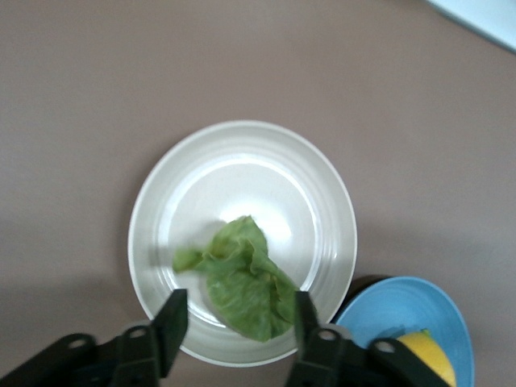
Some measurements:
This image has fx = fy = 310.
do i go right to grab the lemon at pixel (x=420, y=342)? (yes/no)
Yes.

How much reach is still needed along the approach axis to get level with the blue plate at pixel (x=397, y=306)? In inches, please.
The blue plate at pixel (x=397, y=306): 6 inches.

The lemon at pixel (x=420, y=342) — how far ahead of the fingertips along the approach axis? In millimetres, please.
Looks like 112 millimetres.

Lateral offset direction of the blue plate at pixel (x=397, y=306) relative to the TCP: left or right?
Confirmed: right.

